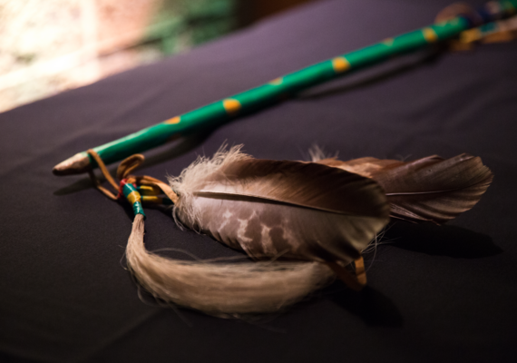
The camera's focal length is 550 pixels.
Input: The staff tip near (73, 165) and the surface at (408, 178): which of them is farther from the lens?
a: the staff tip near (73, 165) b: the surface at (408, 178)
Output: a
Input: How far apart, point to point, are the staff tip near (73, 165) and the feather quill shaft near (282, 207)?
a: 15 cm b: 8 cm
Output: a
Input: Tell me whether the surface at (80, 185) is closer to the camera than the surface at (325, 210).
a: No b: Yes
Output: a
